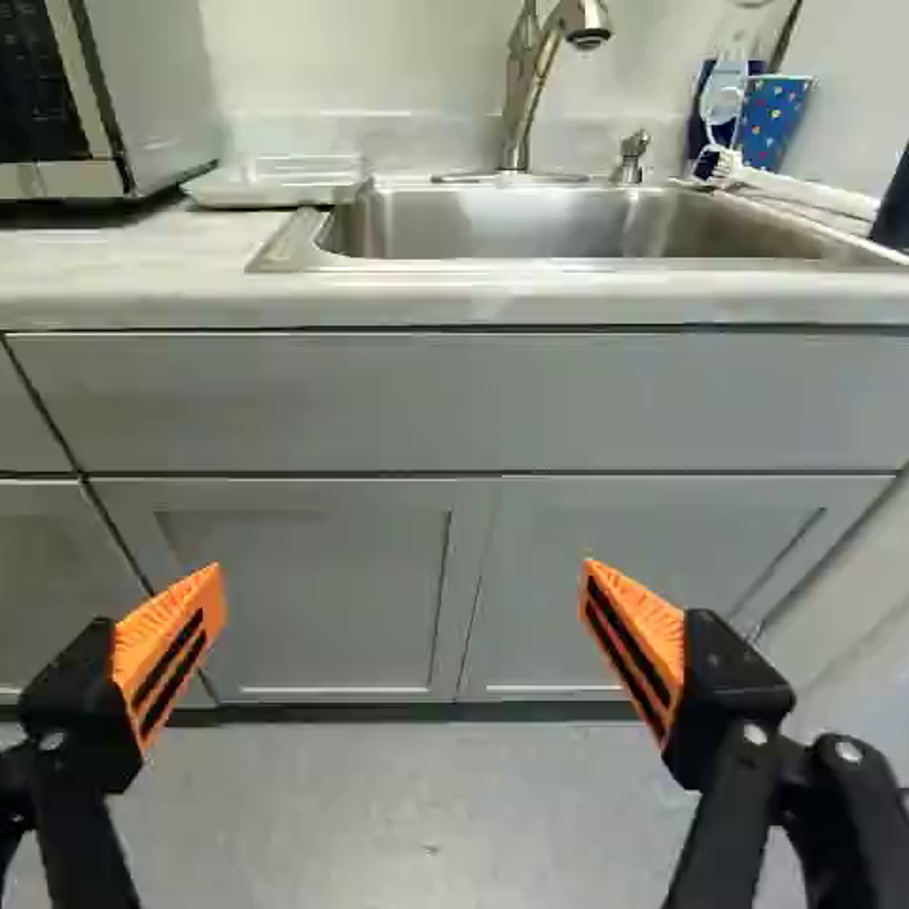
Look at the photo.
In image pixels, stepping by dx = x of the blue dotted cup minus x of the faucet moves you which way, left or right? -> Right
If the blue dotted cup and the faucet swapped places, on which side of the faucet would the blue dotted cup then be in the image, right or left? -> Left
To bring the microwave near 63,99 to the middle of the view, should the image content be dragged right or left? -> Right
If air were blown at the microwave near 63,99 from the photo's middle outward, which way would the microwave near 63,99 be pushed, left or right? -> Left
